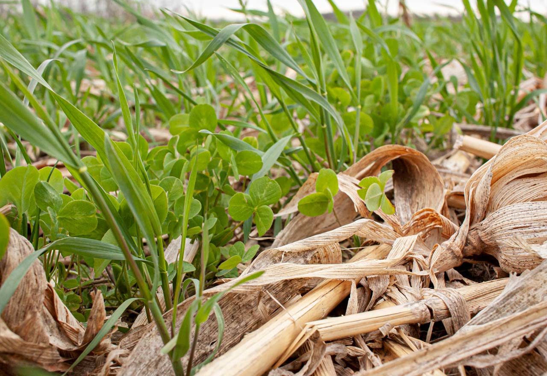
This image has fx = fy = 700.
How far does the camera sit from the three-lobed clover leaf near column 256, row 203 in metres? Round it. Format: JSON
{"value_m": 0.49}
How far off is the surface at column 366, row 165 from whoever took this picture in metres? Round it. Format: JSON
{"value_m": 0.56}
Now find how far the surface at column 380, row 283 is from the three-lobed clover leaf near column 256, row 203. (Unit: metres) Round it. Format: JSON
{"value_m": 0.10}
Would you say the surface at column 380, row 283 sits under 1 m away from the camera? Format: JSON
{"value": true}
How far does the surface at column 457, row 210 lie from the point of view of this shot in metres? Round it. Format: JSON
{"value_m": 0.57}
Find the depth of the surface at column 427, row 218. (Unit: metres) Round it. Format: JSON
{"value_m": 0.50}
